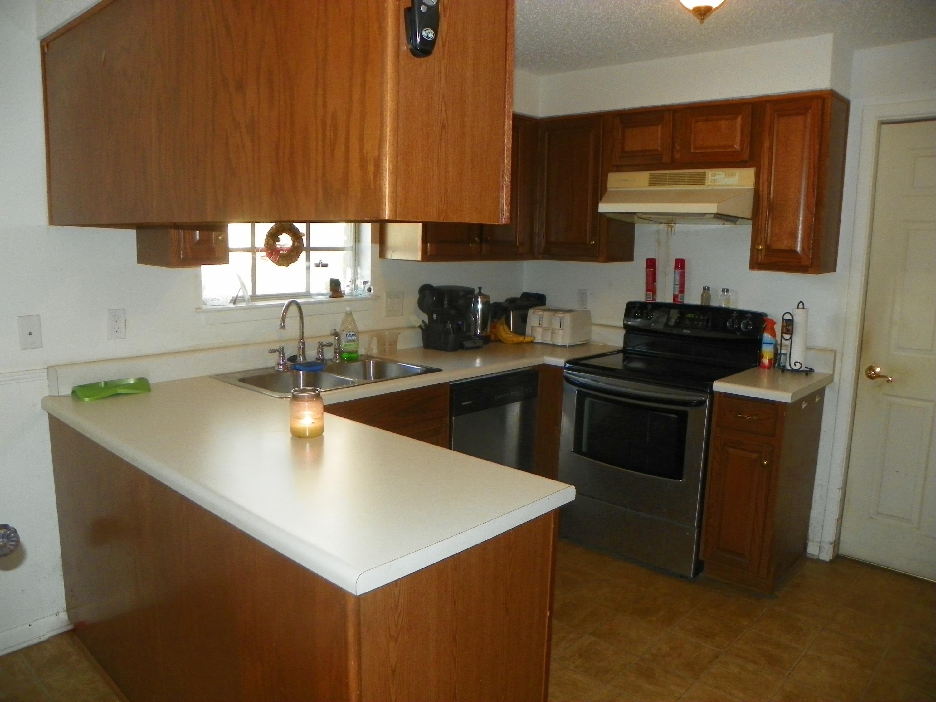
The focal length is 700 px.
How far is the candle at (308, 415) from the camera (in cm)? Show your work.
Edges: (306, 387), (306, 438)
True size ≈ 15.0 cm
Size in pixels = 438 − 387 = 51 px
Distance = focal length × true size ÷ size in pixels = 700 × 15.0 ÷ 51 = 205.9 cm
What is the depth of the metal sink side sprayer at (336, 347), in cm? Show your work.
Edges: (334, 329), (337, 362)
True size ≈ 15.4 cm
Size in pixels = √((337 − 334)² + (362 − 329)²) = 33 px
Distance = focal length × true size ÷ size in pixels = 700 × 15.4 ÷ 33 = 326.7 cm
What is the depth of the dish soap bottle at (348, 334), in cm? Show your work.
Edges: (347, 307), (350, 361)
True size ≈ 25.5 cm
Size in pixels = √((350 − 347)² + (361 − 307)²) = 54 px
Distance = focal length × true size ÷ size in pixels = 700 × 25.5 ÷ 54 = 330.6 cm
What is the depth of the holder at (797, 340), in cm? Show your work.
Edges: (798, 301), (804, 372)
True size ≈ 32.6 cm
Size in pixels = √((804 − 798)² + (372 − 301)²) = 71 px
Distance = focal length × true size ÷ size in pixels = 700 × 32.6 ÷ 71 = 321.4 cm
